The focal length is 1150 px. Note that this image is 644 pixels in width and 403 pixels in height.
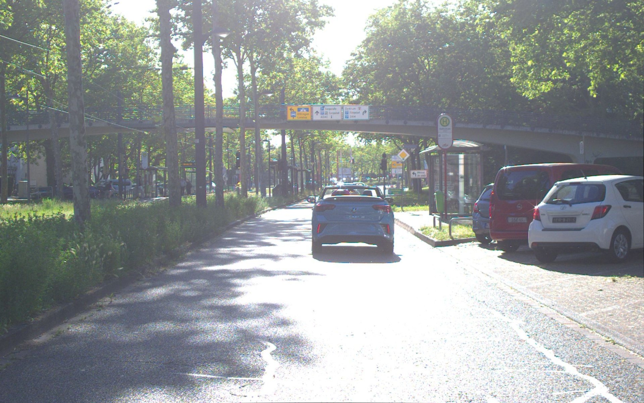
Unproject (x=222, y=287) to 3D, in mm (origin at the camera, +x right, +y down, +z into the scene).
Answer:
(-1405, 1291, 16537)

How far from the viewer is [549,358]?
10163 mm

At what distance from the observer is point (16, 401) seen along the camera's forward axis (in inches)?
316

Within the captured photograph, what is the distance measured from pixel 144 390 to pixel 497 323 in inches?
206

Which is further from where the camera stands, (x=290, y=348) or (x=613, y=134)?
(x=613, y=134)

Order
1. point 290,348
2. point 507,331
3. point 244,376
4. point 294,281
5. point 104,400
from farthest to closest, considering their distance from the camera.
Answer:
point 294,281 > point 507,331 > point 290,348 > point 244,376 > point 104,400

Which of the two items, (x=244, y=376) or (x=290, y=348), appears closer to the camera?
(x=244, y=376)

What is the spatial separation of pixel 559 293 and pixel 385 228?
8044 millimetres

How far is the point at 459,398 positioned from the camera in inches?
330

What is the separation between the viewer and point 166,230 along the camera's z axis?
21.7 meters

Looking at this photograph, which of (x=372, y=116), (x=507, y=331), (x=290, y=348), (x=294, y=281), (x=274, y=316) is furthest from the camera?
(x=372, y=116)

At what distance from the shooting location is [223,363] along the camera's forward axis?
31.8ft

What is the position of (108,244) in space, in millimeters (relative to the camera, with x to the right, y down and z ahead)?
(-2904, 641, 15823)

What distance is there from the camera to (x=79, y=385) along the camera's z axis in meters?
8.65

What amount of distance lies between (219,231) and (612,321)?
17.7m

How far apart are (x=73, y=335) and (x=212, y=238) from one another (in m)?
15.4

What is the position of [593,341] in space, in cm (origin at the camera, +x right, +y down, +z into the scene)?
(269, 140, 1126)

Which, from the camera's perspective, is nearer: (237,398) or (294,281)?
(237,398)

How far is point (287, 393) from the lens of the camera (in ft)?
27.5

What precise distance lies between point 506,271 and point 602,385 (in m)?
10.5

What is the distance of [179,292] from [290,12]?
39785 millimetres

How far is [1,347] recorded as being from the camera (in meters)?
9.59

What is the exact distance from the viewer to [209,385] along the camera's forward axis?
8648 mm
